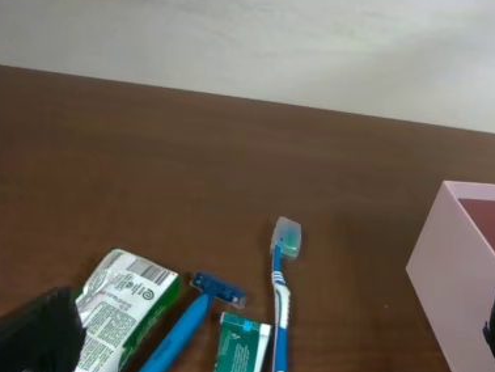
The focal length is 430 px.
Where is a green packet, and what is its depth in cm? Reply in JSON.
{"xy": [132, 287], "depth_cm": 26.2}
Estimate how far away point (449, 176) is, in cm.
52.4
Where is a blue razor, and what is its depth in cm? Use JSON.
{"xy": [216, 288], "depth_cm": 30.0}
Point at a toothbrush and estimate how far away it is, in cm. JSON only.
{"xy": [286, 239], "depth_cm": 35.3}
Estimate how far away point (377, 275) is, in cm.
35.3
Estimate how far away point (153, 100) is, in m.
0.571
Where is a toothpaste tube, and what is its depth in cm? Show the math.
Pixel: (245, 334)
Endpoints: (218, 351), (264, 357)
Size in the image = √((264 − 218)² + (357 − 351)²) = 46 px
True size ≈ 2.8 cm
Distance from the camera = focal length × true size ÷ size in the image = 430 × 2.8 ÷ 46 = 26.2 cm
